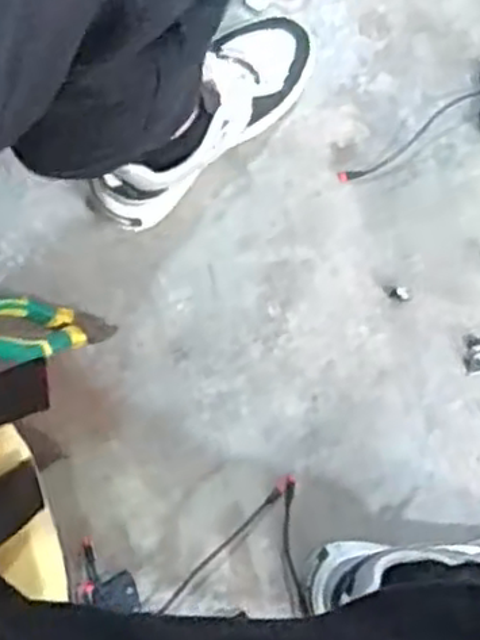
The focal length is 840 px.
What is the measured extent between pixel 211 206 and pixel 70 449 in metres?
0.270

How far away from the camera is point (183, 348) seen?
0.822m

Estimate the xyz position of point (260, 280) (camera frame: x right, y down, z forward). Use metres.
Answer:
(0.020, -0.039, 0.832)

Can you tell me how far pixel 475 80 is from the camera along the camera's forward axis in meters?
0.879

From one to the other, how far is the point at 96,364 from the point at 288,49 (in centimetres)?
36.4

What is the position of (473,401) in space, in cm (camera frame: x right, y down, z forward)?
(22.5, 7.7, 83.9)

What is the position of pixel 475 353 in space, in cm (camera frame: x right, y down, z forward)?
(22.8, 3.2, 84.0)

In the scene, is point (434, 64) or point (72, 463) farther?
point (434, 64)

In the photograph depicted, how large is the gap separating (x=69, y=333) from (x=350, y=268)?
294mm

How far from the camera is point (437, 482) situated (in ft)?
2.694

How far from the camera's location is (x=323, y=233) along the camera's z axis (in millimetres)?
852

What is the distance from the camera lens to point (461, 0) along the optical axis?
0.897m

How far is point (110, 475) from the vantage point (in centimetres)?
79.8

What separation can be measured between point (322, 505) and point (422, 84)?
44.0 centimetres

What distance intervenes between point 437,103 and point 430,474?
1.229 feet

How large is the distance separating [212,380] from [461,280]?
0.890 ft

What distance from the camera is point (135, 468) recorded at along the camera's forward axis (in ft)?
2.632

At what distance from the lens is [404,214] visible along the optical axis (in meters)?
0.868

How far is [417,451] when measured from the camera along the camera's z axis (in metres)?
0.825
